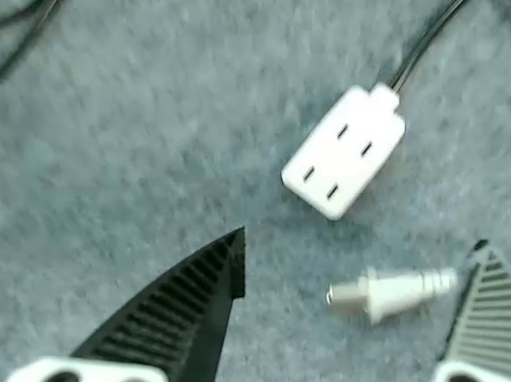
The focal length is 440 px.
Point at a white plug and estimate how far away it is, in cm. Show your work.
Pixel: (392, 293)
Endpoints: (332, 312), (434, 270)
Size in pixels = sqrt((434 - 332)^2 + (312 - 270)^2) = 110 px
Physical size ≈ 4.8 cm
Depth = focal length * physical size / size in pixels = 440 * 4.8 / 110 = 19.2 cm
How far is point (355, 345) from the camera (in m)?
0.197
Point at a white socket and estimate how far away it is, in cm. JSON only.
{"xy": [344, 164], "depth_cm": 17.3}
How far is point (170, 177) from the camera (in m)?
0.200
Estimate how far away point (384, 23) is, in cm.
18.3
